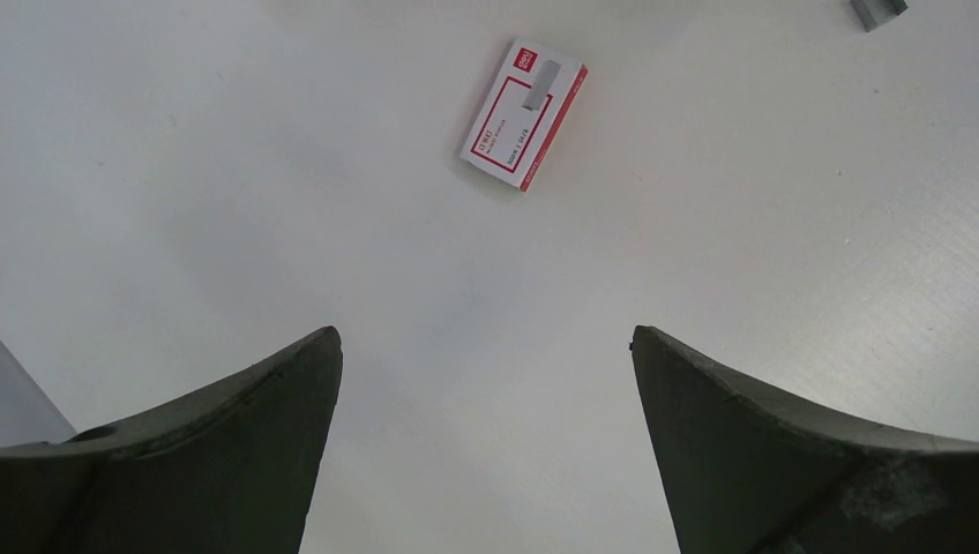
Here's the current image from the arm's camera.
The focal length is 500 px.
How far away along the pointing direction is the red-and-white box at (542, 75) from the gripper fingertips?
157 mm ahead.
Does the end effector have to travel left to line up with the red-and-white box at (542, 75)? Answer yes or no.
No
